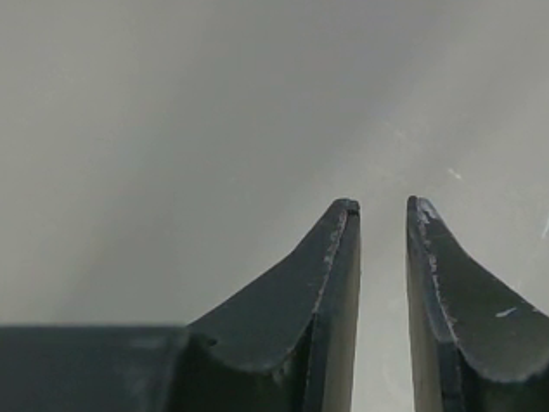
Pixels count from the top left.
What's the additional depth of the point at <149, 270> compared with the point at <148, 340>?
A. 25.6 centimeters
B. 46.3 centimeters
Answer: A. 25.6 centimeters
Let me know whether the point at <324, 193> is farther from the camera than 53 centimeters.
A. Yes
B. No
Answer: B. No
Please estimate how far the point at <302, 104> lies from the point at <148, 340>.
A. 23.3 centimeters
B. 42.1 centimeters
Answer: A. 23.3 centimeters
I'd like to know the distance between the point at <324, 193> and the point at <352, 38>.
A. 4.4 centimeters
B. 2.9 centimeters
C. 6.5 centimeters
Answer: C. 6.5 centimeters
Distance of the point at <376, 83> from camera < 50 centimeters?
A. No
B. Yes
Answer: B. Yes
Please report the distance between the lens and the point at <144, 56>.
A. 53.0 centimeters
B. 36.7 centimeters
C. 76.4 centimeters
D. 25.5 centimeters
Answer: D. 25.5 centimeters
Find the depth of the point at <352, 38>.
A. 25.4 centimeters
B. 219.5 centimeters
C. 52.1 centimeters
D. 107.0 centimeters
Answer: A. 25.4 centimeters
